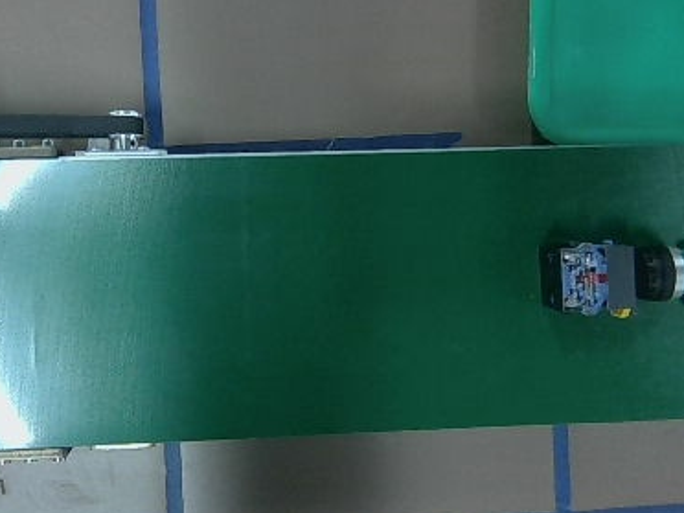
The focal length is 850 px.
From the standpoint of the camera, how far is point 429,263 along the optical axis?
45.3 centimetres

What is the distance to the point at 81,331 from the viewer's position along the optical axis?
0.429 m

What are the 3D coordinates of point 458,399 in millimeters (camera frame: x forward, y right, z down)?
(458, 61, 75)

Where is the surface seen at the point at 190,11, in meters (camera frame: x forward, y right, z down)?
(0.504, -0.091, -0.147)

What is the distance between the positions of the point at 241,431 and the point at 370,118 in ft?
0.673

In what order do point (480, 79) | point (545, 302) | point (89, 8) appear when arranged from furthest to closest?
point (480, 79)
point (89, 8)
point (545, 302)

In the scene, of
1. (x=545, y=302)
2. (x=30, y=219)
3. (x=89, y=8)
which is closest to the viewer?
(x=30, y=219)

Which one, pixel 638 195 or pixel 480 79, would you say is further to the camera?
pixel 480 79

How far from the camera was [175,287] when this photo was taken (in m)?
0.436

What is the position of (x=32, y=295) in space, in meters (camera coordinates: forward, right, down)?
(0.425, -0.159, 0.020)

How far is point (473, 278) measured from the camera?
0.457 meters

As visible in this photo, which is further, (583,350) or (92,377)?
(583,350)

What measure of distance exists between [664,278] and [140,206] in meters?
0.271

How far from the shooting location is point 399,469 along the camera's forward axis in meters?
0.533

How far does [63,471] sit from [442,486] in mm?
232

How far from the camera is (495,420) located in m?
0.461

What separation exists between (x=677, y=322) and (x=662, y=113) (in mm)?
145

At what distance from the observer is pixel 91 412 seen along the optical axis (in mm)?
431

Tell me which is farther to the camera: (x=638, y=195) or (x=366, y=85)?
(x=366, y=85)

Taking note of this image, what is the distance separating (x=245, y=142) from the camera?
0.512 metres

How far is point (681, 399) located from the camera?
47.8 cm

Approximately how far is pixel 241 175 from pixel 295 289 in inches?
2.58

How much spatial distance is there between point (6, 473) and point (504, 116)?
37.3 cm
